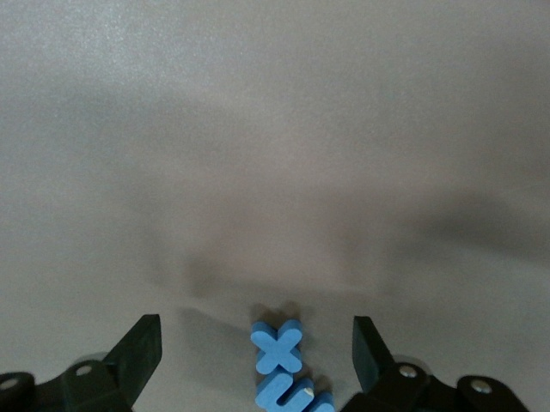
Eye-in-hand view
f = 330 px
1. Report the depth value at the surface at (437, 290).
15.9 centimeters.
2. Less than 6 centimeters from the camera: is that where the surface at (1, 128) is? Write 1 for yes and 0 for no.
0
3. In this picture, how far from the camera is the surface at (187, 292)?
16.0 centimeters.
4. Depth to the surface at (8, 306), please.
16.2 centimeters.
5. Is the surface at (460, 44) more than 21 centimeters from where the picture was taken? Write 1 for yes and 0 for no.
0
